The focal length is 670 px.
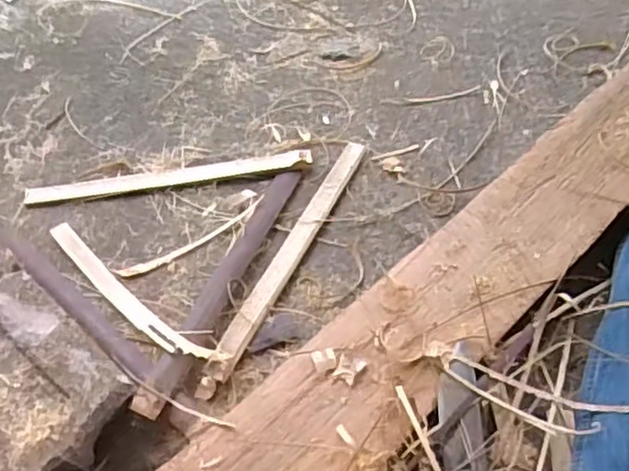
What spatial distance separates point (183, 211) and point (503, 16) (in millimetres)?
539

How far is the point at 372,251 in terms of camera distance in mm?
766

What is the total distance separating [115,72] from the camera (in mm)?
906

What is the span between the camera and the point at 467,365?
62.8cm

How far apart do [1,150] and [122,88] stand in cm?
17.0

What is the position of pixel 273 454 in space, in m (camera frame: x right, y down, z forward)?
(-0.036, 0.193, 0.592)

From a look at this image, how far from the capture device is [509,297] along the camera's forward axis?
2.218ft

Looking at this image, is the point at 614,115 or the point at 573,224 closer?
the point at 573,224

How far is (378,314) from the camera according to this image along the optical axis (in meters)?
0.66

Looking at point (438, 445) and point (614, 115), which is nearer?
point (438, 445)

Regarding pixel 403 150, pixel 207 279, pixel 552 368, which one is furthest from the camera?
pixel 403 150

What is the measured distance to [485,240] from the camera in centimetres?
71.0

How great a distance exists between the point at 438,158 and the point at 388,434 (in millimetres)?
369

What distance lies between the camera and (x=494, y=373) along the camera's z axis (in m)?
0.62

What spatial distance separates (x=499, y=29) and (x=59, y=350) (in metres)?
0.72

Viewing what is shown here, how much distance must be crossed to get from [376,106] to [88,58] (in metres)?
0.40

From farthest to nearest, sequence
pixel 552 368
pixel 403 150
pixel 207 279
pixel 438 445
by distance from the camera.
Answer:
pixel 403 150 > pixel 207 279 > pixel 552 368 > pixel 438 445

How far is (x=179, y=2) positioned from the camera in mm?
980

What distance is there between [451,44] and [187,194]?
426mm

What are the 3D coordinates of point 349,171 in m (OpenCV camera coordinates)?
(0.042, -0.078, 0.819)

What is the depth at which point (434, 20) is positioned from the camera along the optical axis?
95.9 cm

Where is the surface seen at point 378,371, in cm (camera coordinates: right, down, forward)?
(6.0, 12.7, 63.1)

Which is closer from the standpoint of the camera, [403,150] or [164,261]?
[164,261]
